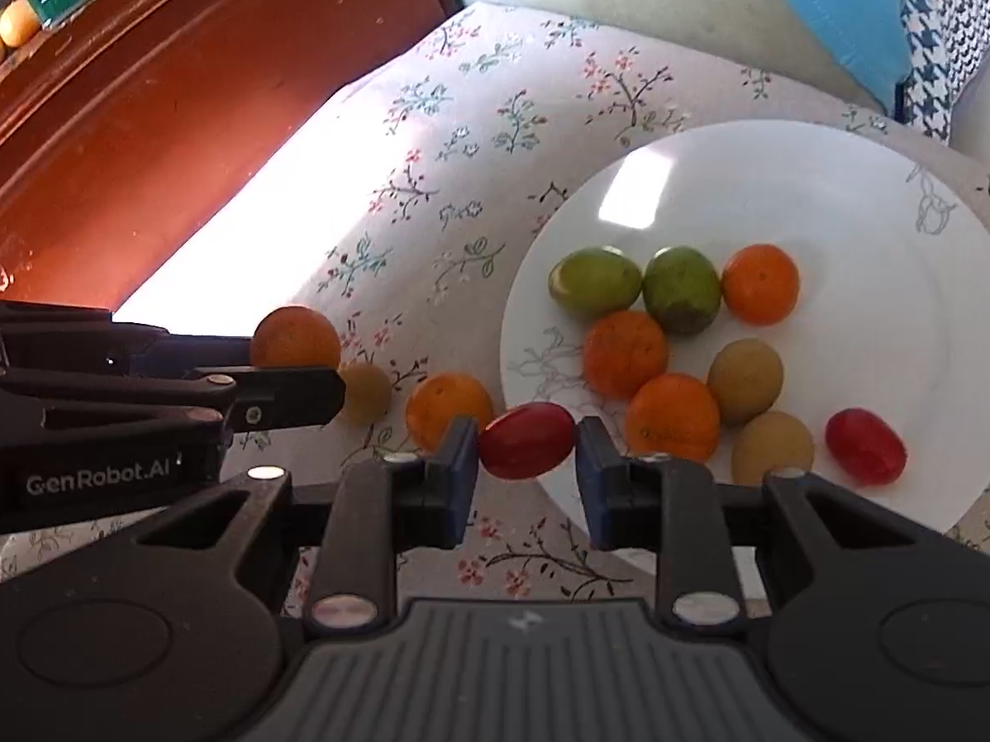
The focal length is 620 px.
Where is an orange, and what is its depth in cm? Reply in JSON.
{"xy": [672, 415], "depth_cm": 18.4}
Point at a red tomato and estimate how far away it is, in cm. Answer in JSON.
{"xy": [864, 444], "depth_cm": 16.6}
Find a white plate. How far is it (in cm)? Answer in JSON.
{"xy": [906, 325], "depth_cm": 20.0}
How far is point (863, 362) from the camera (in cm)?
20.0
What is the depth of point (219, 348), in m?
0.19
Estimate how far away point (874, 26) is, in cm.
24.4
